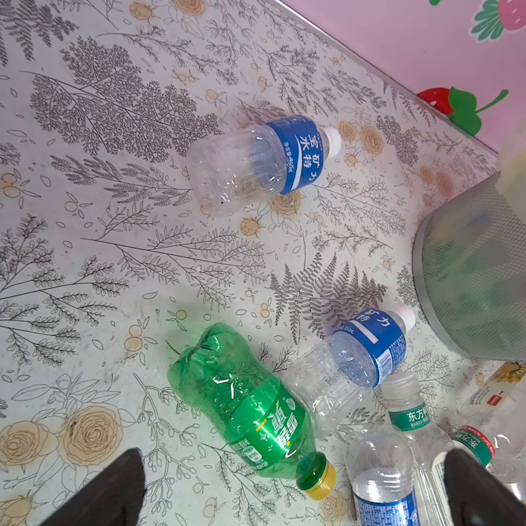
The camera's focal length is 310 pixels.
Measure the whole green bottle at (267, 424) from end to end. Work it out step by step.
True size ≈ 16.3 cm
Endpoints: (191, 346), (331, 489)
Size in the image = sqrt((331 - 191)^2 + (489 - 346)^2) = 200 px
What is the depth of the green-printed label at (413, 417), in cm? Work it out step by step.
True size ≈ 3.7 cm
Endpoints: (392, 423), (427, 414)
Size in the image = sqrt((427 - 392)^2 + (423 - 414)^2) = 36 px
Distance = focal length * true size / size in the image = 310 * 3.7 / 36 = 31.9 cm
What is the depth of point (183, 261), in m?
0.280
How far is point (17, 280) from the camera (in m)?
0.223
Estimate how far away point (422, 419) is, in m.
0.318
